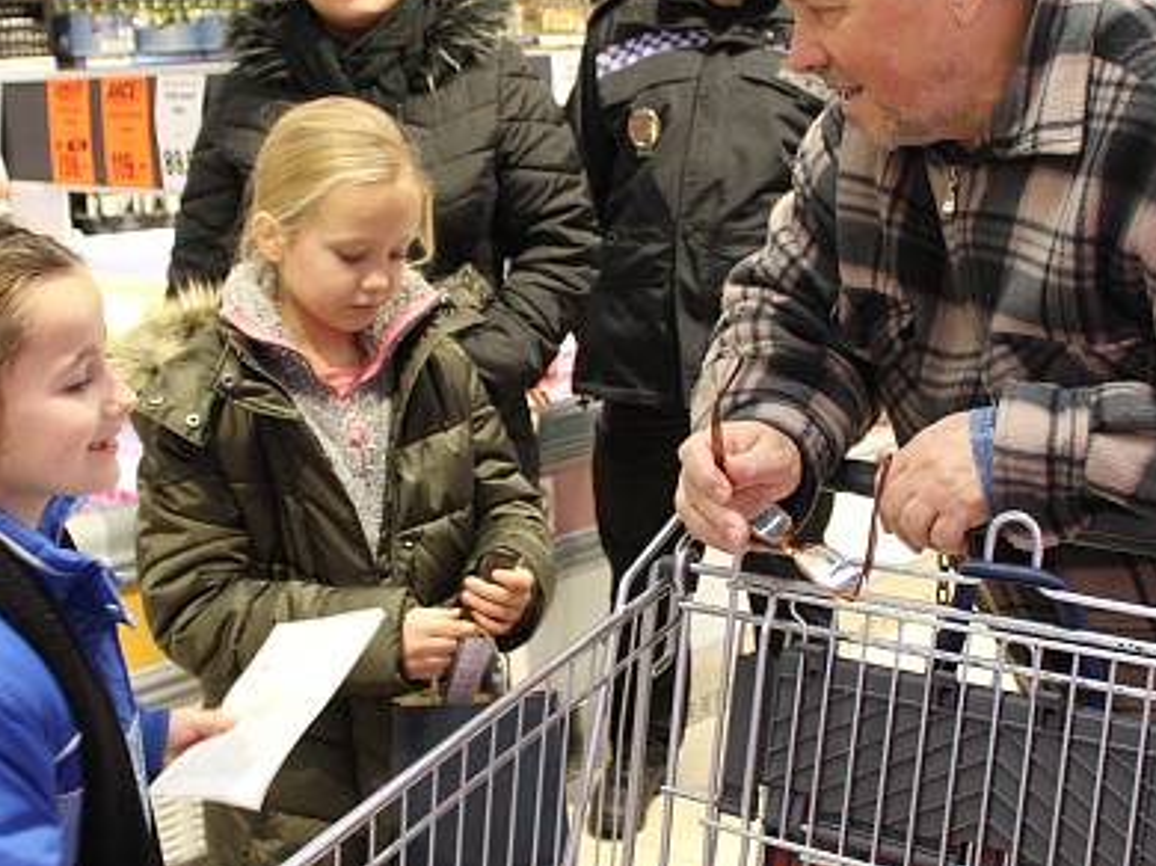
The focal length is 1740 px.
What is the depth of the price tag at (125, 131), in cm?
460.5
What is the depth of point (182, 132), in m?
4.40
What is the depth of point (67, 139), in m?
4.84
